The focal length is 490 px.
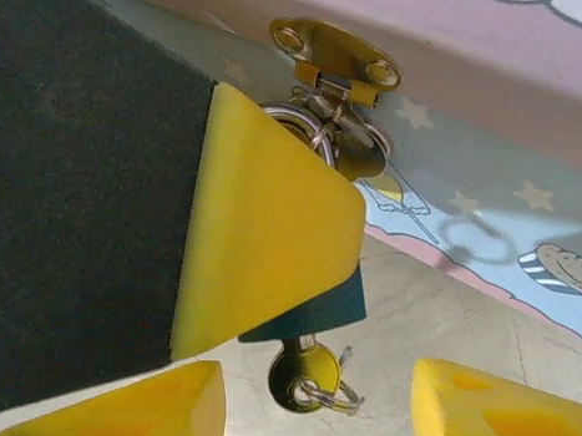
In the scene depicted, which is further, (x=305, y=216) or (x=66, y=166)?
(x=305, y=216)

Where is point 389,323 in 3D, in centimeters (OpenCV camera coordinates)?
(3.5, 3.8, 17.6)

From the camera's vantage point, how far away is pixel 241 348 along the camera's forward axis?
0.191 metres

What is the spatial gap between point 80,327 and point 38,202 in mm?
14

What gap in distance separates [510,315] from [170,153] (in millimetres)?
145

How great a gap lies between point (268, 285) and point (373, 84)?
3.9 centimetres

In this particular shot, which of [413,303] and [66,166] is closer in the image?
[66,166]

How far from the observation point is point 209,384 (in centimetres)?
8.5

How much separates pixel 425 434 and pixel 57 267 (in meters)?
0.066

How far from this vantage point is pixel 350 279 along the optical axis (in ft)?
0.289

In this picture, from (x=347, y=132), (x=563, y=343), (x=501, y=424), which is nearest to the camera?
(x=501, y=424)

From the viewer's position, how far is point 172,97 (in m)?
0.057

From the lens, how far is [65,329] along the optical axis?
5.3 centimetres

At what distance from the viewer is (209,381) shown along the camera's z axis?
0.278 ft

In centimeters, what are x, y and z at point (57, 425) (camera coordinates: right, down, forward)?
(-3.3, 2.9, 7.0)

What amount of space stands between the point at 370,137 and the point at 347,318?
0.117 ft

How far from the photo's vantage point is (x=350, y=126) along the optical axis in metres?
0.096

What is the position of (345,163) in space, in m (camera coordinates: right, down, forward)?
(0.012, -0.011, 0.102)

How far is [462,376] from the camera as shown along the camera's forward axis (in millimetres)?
81

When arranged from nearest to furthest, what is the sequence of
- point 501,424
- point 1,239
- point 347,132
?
point 1,239, point 501,424, point 347,132

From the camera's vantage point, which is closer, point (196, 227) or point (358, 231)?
point (196, 227)

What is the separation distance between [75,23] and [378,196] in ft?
0.283

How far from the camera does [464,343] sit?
16.8 cm
